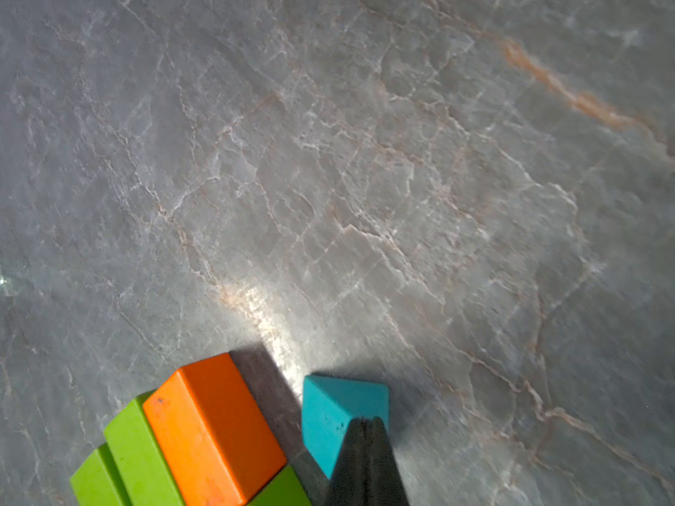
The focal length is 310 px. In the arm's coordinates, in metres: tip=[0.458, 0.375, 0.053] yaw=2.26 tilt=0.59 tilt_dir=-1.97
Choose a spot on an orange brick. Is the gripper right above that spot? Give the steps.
Orange brick: pixel (221, 449)
Where the gripper would land: (385, 402)
Offset right in the picture ≈ -0.065 m
Offset up in the picture ≈ -0.019 m
Picture right, in the arm's axes = (cos(yaw), sin(yaw)) = (cos(2.26), sin(2.26)) = (-0.636, 0.772)
Picture up, in the arm's axes = (-sin(yaw), cos(yaw)) = (-0.772, -0.636)
Move = offset right · picture right + offset up · picture up = -0.065 · (-0.636, 0.772) + (-0.019) · (-0.772, -0.636) = (0.056, -0.038) m
Target = tip + move = (0.458, 0.375) + (0.056, -0.038) = (0.514, 0.337) m
Length of the move = √(0.056² + (-0.038)²) = 0.068 m
Lined up (within 0.02 m)? 0.068 ≥ 0.02, so no
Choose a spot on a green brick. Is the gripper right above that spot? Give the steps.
Green brick: pixel (151, 487)
Where the gripper would land: (385, 402)
Offset right in the picture ≈ -0.101 m
Offset up in the picture ≈ -0.040 m
Picture right, in the arm's axes = (cos(yaw), sin(yaw)) = (cos(2.26), sin(2.26)) = (-0.636, 0.772)
Picture up, in the arm's axes = (-sin(yaw), cos(yaw)) = (-0.772, -0.636)
Move = offset right · picture right + offset up · picture up = -0.101 · (-0.636, 0.772) + (-0.040) · (-0.772, -0.636) = (0.095, -0.053) m
Target = tip + move = (0.458, 0.375) + (0.095, -0.053) = (0.553, 0.322) m
Length of the move = √(0.095² + (-0.053)²) = 0.109 m
Lined up (within 0.02 m)? 0.109 ≥ 0.02, so no
